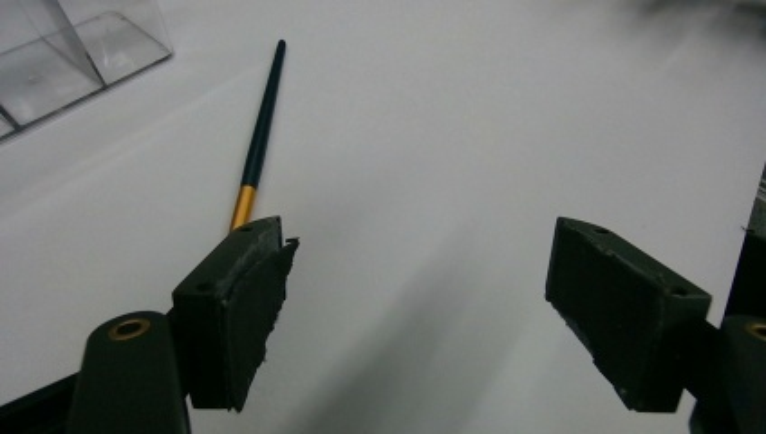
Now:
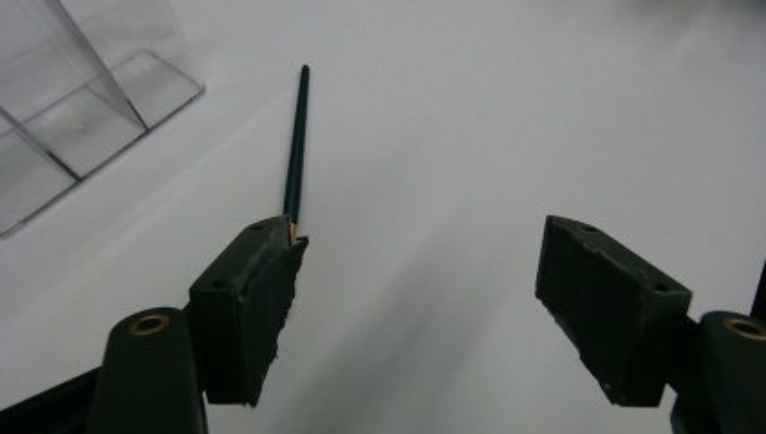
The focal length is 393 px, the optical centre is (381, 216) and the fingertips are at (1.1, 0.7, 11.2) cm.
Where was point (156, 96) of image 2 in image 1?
[119, 56]
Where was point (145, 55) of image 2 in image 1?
[113, 16]
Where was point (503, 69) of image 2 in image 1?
[485, 64]
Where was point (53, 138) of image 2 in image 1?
out of view
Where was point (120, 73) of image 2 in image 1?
[83, 30]
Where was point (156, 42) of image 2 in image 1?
[127, 6]
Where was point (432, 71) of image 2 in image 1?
[412, 58]
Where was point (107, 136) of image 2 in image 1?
[58, 89]
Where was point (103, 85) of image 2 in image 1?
[64, 40]
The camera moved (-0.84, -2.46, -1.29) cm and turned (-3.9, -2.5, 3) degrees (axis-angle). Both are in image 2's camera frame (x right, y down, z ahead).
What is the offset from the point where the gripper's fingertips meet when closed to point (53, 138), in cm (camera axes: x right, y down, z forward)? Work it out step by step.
In image 1: out of view, so can't triangulate
Estimated depth ≈ 17.8 cm
Right of the camera ≈ -15.1 cm
Down from the camera ≈ -3.6 cm
Offset = (right, down, depth) − fingertips = (-15.1, -3.6, 17.8) − (1.1, 0.7, 11.2) = (-16.2, -4.3, 6.6) cm
Would closing now pinch that exact spot? no
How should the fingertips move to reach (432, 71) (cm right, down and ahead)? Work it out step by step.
In image 1: (412, 58)
Lens distortion: small
Corrected for the turn = (412, 58) rotated by (3.9, 2.5, -3) degrees = (421, 23)
Parallax in y = 23 − 71 = -48 px
Pixels from centre = 23 − 216 = -193 px
Depth = (focal length × move down − pixels from centre × move ahead) ÷ parallax = (393 × (-2.46) − (-193) × (-1.29)) ÷ (-48) = (-966.78 − 248.97) ÷ (-48) = -1215.75 ÷ (-48) = 25.3 cm
Right of the camera = (x − centre x) × depth ÷ focal length = (432 − 381) × 25.3 ÷ 393 = 3.3 cm
Down from the camera = (y − centre y) × depth ÷ focal length = (71 − 216) × 25.3 ÷ 393 = -9.3 cm
Offset = (right, down, depth) − fingertips = (3.3, -9.3, 25.3) − (1.1, 0.7, 11.2) = (2.2, -10.0, 14.1) cm
Would closing now pinch that exact spot? no
